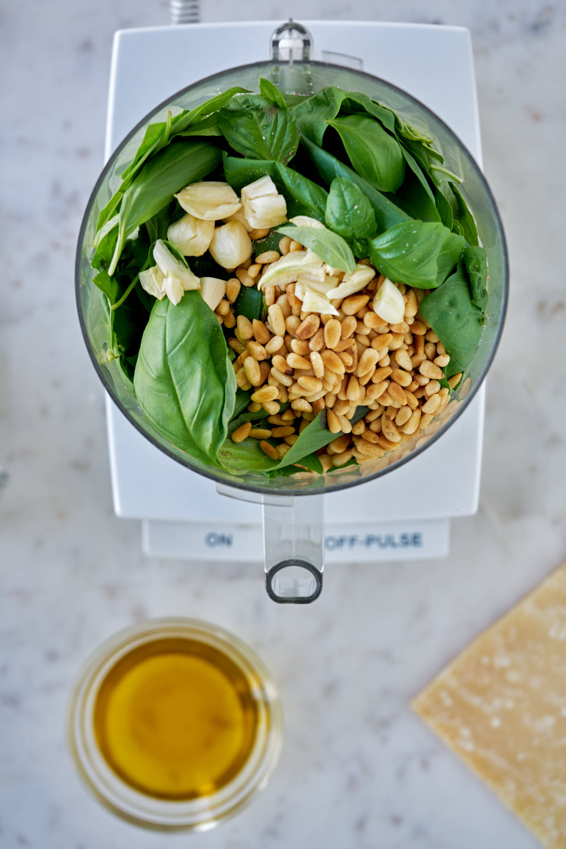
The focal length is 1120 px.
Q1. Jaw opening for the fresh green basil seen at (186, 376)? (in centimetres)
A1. 3.6

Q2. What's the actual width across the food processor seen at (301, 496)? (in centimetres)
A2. 19.2

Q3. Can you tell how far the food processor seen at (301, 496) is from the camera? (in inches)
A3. 18.8

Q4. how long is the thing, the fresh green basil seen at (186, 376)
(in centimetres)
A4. 6.0

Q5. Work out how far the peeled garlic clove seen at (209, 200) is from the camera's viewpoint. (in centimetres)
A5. 42.1

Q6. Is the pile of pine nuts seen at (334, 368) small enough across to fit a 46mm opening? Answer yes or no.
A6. No.

